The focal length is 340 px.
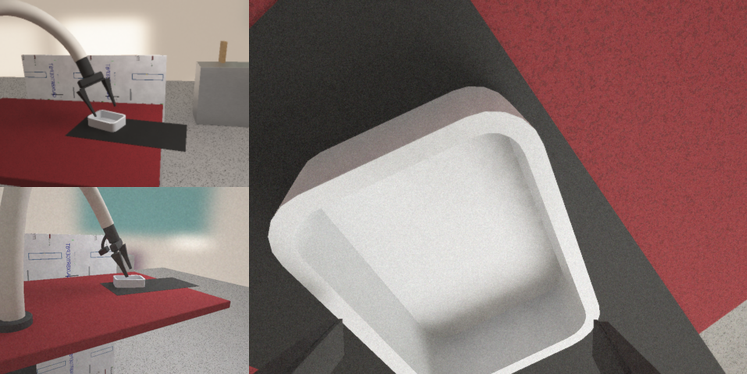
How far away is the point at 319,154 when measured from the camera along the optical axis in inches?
5.41

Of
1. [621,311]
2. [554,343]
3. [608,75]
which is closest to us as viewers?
[608,75]

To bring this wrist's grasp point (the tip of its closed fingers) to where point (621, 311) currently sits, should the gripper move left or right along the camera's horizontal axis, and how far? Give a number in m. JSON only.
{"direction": "right", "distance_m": 0.095}

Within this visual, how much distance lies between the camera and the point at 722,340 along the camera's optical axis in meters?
2.149

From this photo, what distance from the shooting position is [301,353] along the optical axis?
0.101 metres

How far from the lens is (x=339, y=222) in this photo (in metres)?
0.152

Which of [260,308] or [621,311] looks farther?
[621,311]

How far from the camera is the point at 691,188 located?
196mm

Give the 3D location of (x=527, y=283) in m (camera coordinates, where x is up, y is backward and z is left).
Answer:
(-0.056, -0.197, -0.017)

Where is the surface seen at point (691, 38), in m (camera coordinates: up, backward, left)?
(0.065, -0.152, -0.085)

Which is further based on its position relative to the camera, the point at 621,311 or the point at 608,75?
the point at 621,311

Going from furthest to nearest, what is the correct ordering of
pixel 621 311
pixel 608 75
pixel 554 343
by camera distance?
pixel 621 311 → pixel 554 343 → pixel 608 75

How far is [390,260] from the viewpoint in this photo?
16.8cm

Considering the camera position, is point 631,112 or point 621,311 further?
point 621,311

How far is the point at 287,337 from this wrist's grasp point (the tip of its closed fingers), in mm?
116

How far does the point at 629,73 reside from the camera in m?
0.153

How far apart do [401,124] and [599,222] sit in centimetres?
12.0

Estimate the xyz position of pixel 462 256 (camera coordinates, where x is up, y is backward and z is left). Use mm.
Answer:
(-35, -177, 18)

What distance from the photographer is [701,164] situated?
0.619ft

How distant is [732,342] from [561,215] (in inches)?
106.42

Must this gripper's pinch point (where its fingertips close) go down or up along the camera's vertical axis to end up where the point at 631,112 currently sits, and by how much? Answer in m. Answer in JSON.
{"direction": "up", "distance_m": 0.090}

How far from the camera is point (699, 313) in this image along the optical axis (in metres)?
0.260

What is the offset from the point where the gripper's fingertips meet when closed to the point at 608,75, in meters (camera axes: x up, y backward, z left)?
(0.104, -0.026, -0.059)

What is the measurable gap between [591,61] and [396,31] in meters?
0.080

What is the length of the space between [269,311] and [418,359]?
78mm

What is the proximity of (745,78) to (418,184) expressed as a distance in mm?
166
